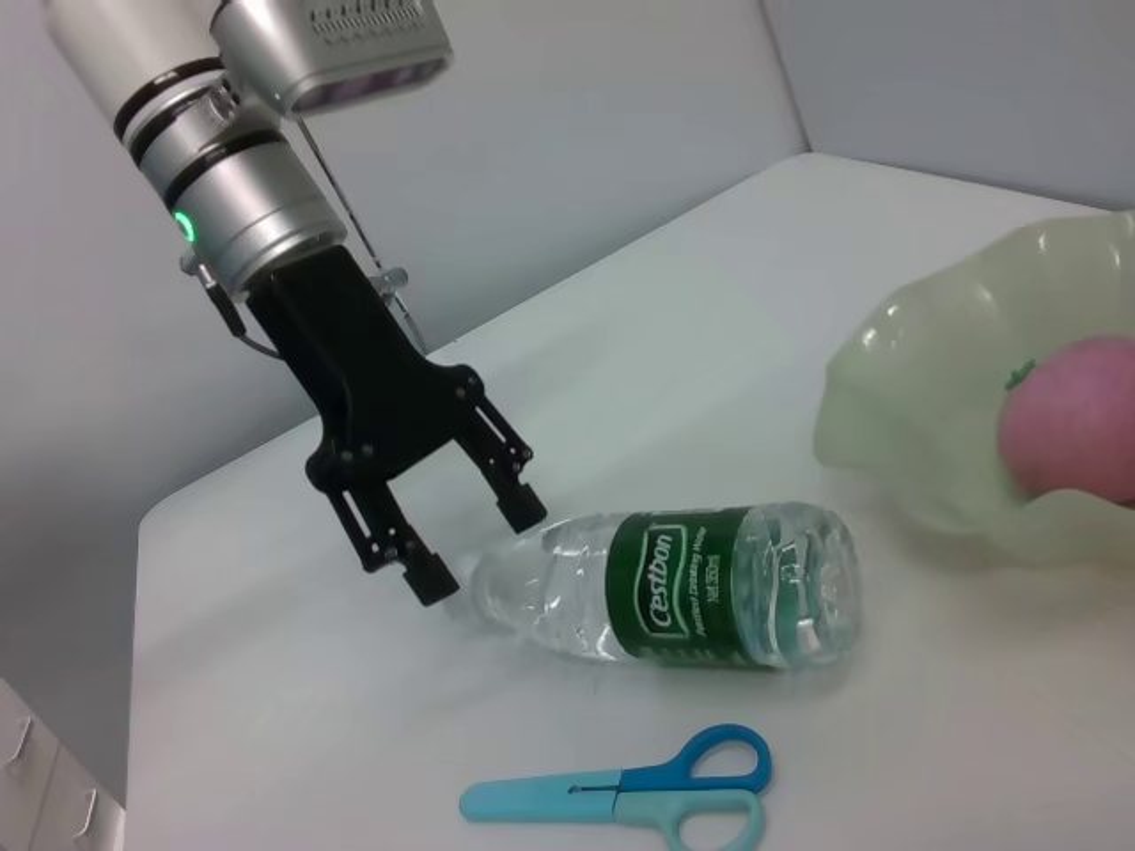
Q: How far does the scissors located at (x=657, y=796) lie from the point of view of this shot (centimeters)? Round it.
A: It's about 37 cm away.
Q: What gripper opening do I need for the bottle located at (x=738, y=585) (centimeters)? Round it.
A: Best guess: 6 cm.
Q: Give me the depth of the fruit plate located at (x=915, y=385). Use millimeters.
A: 481 mm or so.
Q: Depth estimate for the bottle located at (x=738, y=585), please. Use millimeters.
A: Depth: 382 mm.
